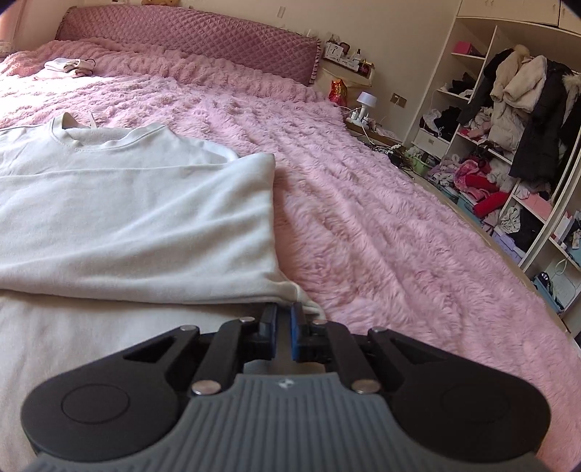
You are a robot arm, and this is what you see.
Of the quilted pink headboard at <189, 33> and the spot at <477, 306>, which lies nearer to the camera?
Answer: spot at <477, 306>
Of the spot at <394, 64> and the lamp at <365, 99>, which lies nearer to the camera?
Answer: lamp at <365, 99>
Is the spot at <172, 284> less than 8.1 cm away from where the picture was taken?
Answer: no
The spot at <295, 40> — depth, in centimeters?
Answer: 152.6
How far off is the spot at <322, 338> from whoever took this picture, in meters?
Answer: 0.093
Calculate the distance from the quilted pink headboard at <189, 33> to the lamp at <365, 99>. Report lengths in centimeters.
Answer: 125.3
